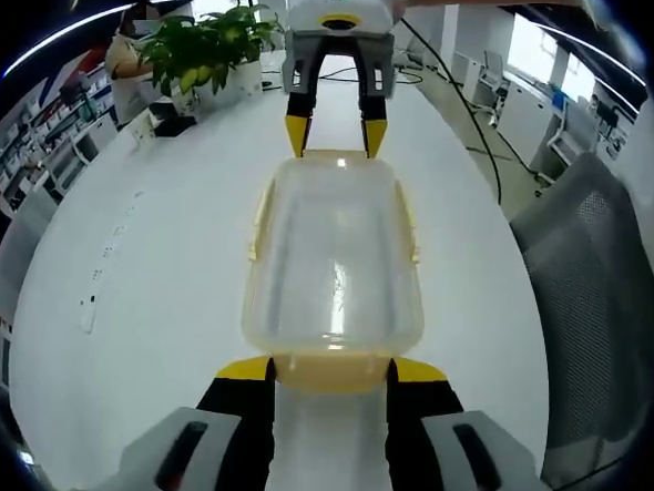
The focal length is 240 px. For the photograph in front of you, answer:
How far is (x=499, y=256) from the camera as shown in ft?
0.745

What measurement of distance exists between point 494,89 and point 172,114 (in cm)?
318.9

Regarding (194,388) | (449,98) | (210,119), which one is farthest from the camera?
(449,98)

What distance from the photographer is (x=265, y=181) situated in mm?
307

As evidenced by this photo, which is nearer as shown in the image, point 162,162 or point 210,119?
point 162,162

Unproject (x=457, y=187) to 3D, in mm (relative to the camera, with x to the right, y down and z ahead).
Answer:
(188, -85, 295)

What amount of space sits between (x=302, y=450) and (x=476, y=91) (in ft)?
12.618

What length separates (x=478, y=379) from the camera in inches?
6.06

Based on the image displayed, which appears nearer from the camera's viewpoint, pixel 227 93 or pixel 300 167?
pixel 300 167

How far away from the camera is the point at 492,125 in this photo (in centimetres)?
220.1

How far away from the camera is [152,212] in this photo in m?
0.289

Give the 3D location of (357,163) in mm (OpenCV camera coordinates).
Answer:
(28, -77, 209)

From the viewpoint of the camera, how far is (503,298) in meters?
0.197

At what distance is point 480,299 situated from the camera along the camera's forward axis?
0.199m

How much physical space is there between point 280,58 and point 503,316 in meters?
1.371

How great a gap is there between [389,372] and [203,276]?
0.209m

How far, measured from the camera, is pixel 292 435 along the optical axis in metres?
0.140

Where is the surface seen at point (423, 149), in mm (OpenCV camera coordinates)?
(164, -166, 352)

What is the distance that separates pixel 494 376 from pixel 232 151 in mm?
482

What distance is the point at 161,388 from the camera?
0.153 meters

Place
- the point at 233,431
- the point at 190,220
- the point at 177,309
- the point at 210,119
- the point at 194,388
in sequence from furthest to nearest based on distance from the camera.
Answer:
the point at 210,119, the point at 190,220, the point at 177,309, the point at 194,388, the point at 233,431

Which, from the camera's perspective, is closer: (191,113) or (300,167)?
(300,167)

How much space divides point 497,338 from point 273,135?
1.460 feet
